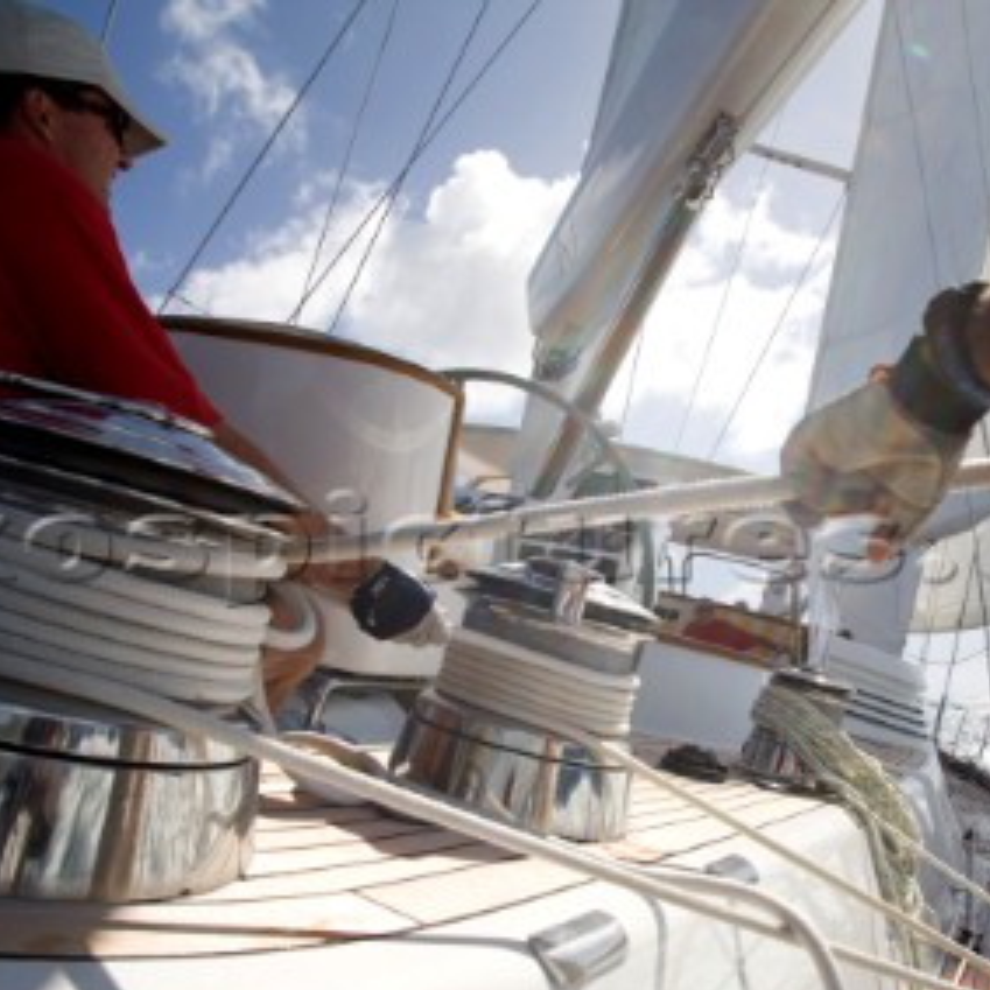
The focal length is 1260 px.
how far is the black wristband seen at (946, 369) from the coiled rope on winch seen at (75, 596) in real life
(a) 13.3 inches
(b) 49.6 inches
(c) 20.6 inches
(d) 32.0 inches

(c) 20.6 inches

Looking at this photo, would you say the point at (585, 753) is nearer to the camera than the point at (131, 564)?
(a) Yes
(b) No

(b) No

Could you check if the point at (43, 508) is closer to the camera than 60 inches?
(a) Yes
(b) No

(a) Yes

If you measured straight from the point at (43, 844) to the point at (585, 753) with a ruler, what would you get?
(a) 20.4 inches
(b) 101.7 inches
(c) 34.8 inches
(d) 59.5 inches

(a) 20.4 inches

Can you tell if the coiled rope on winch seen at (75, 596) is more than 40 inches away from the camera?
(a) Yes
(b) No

(b) No

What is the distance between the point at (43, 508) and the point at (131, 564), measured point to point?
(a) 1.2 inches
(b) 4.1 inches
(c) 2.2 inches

(c) 2.2 inches

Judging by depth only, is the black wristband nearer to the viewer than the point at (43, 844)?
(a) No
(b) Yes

(a) No

